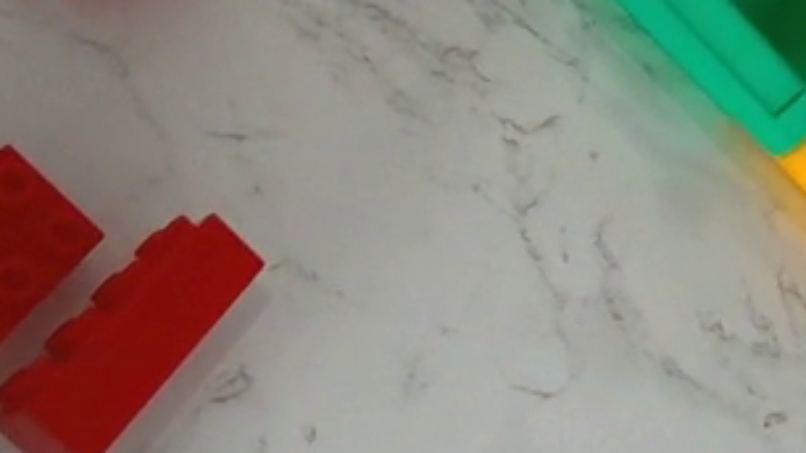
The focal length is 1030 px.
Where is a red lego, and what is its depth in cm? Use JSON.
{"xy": [67, 406], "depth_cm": 22.1}
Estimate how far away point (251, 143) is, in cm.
30.2
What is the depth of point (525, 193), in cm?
36.0
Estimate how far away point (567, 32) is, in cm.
39.8
